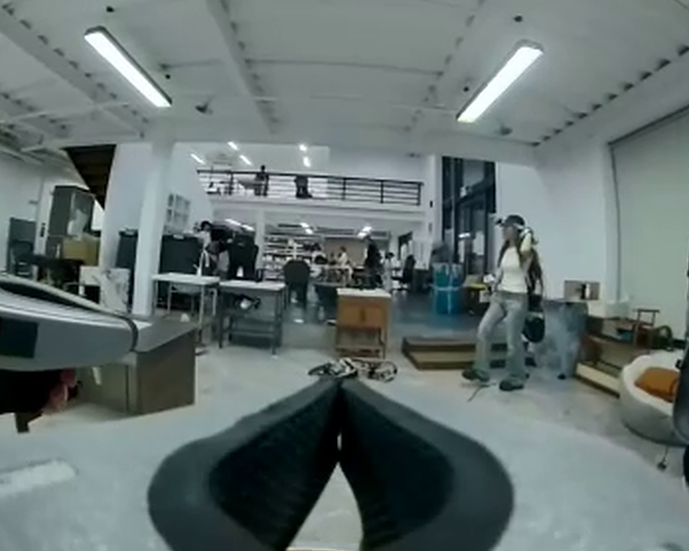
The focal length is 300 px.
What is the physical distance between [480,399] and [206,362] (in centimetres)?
277.5

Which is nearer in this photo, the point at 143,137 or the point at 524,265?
the point at 524,265

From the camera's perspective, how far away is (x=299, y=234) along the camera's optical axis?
553.2cm

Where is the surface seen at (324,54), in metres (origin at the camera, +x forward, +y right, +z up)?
(2.257, -0.171, 2.010)

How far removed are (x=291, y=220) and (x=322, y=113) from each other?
2.387 m

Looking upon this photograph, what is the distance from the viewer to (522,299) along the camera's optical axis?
8.548 feet

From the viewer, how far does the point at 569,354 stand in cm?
279.9

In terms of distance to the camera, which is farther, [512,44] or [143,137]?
[143,137]

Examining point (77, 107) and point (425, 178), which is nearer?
point (77, 107)

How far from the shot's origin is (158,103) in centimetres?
247.5

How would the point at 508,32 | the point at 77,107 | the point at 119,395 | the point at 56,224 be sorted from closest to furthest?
the point at 119,395, the point at 508,32, the point at 77,107, the point at 56,224

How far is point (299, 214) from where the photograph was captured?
5.429 meters

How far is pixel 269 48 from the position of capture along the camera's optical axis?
216.1 cm

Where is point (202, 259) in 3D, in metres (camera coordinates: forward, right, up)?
(3.974, -2.022, 0.189)

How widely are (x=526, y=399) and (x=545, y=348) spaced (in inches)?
40.31

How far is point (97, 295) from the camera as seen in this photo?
346.8cm

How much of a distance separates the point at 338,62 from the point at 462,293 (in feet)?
15.432

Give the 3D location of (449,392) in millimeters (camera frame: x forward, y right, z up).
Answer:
(2706, 982, -1116)

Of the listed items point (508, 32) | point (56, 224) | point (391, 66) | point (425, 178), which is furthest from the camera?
point (425, 178)

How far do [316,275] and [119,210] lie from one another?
11.590 feet

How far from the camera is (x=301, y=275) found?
496.9 cm

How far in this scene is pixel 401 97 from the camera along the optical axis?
294.6cm

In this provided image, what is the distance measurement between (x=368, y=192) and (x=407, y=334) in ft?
9.245
